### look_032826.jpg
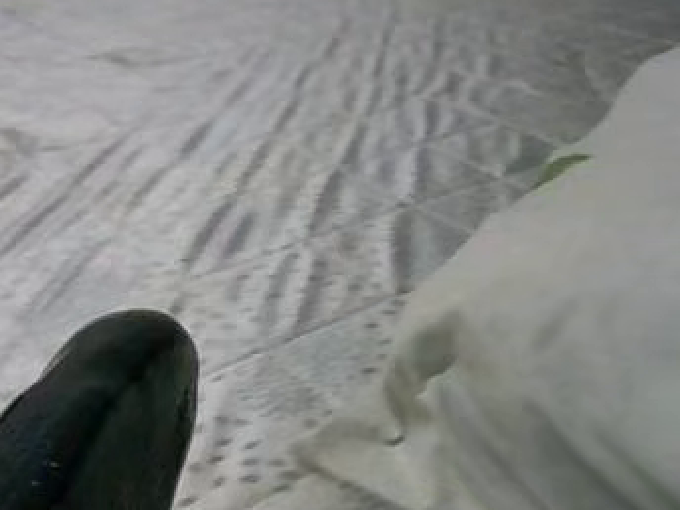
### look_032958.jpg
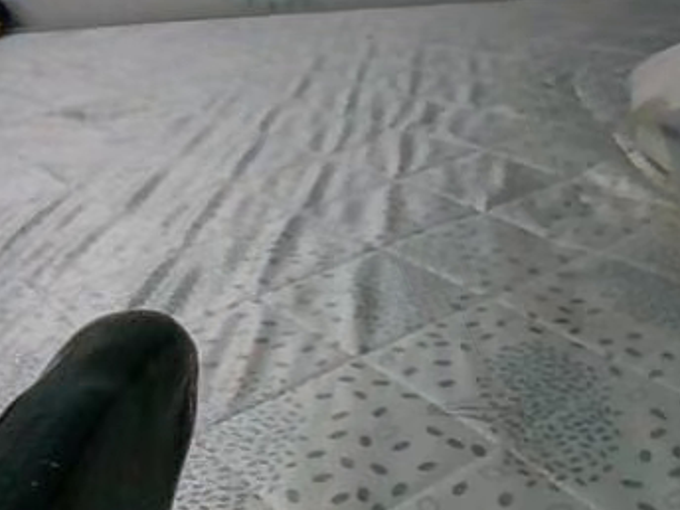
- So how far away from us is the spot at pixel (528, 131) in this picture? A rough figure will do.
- 742mm
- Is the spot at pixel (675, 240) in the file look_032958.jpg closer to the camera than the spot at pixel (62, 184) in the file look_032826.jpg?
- Yep
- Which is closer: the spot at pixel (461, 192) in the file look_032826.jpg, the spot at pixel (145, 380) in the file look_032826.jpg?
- The spot at pixel (145, 380) in the file look_032826.jpg
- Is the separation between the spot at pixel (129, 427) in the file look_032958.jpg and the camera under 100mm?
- Yep
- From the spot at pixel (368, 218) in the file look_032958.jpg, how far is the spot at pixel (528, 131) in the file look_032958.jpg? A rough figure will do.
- 229mm
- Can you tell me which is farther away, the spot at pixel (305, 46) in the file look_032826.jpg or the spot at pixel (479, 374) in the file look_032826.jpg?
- The spot at pixel (305, 46) in the file look_032826.jpg
